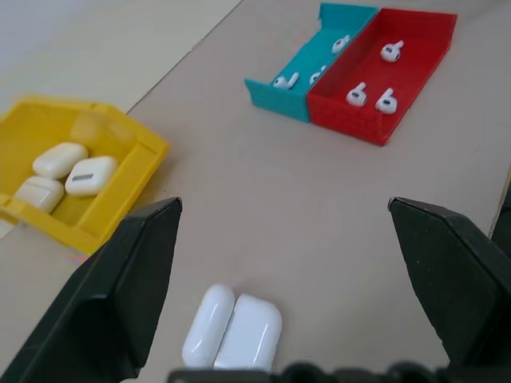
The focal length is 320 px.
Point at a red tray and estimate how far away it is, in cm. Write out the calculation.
Location: (425, 32)
Edges: (349, 45), (419, 92)
Size in the image = √((419 − 349)² + (92 − 45)²) = 84 px
Physical size ≈ 8.1 cm
Distance from the camera = focal length × physical size / size in the image = 320 × 8.1 / 84 = 30.9 cm
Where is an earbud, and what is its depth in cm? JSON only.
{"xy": [391, 52], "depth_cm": 30.4}
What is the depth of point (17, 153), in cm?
32.6
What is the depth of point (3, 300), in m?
0.278
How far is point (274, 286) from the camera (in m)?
0.218
